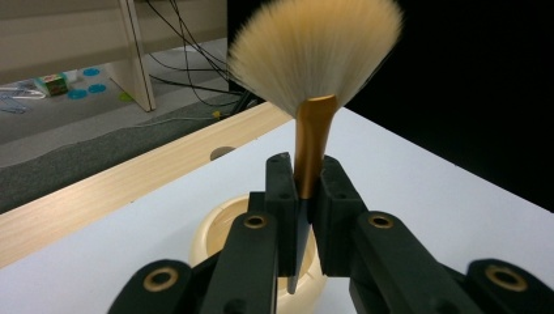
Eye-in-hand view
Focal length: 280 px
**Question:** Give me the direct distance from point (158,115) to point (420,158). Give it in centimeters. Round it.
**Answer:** about 153cm

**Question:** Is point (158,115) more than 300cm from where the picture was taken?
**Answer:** no

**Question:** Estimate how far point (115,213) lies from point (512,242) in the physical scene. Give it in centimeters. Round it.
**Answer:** about 47cm

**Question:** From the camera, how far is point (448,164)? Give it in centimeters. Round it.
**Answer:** about 44cm

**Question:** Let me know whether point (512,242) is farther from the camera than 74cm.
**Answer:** no

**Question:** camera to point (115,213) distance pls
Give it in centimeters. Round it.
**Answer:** about 32cm

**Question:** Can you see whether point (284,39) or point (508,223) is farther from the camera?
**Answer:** point (508,223)

